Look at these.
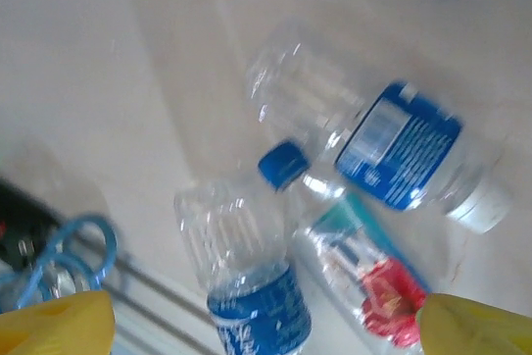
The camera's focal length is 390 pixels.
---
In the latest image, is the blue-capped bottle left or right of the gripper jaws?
Right.

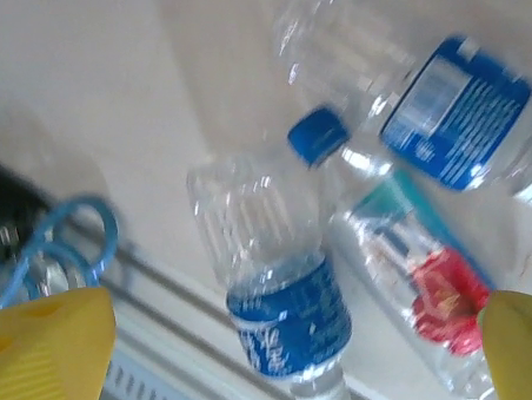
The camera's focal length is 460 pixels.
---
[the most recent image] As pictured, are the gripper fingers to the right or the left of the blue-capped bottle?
Left.

